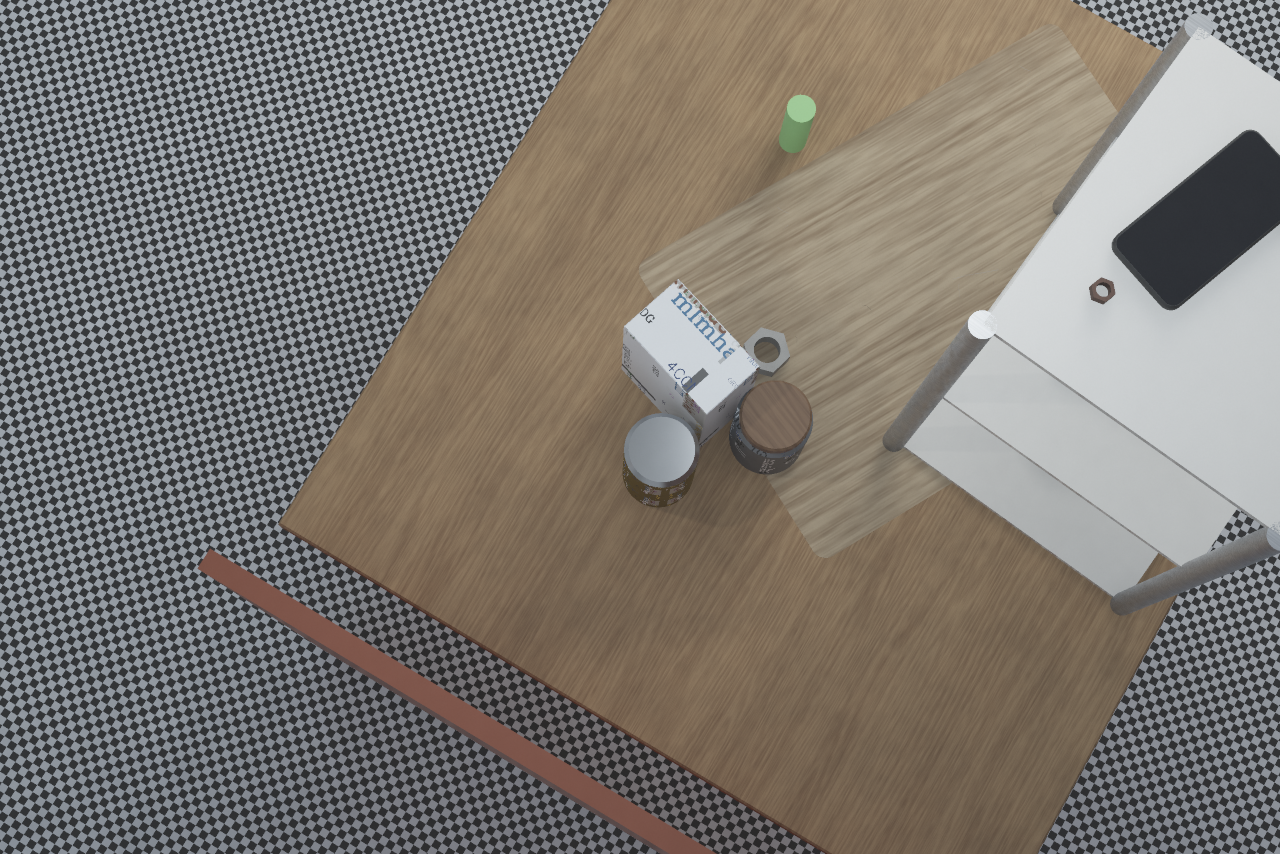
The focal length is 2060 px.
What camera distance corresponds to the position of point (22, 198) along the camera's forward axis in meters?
2.658

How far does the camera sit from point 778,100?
1985 millimetres

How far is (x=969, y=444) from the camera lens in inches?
75.52

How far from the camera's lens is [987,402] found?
1697 mm

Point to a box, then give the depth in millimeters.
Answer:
[687,361], 1760 millimeters

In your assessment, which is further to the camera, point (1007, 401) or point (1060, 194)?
point (1060, 194)

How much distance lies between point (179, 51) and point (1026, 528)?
1378 millimetres

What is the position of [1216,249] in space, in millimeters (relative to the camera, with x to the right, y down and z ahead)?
(415, -128, 1485)

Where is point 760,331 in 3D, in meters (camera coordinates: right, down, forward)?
(0.112, -0.089, 1.920)

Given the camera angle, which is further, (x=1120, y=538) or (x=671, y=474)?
(x=1120, y=538)

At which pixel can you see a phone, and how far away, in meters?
(1204,221), 1.489 meters

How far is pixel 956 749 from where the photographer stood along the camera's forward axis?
187.1cm

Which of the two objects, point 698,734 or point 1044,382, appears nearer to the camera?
point 1044,382

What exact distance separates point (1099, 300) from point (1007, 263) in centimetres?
48.5

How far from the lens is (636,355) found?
181.6 centimetres

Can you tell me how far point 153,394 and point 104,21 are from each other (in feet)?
1.665

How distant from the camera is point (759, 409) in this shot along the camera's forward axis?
181.2 centimetres

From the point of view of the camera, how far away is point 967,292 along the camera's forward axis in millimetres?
1952

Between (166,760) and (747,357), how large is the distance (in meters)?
1.120
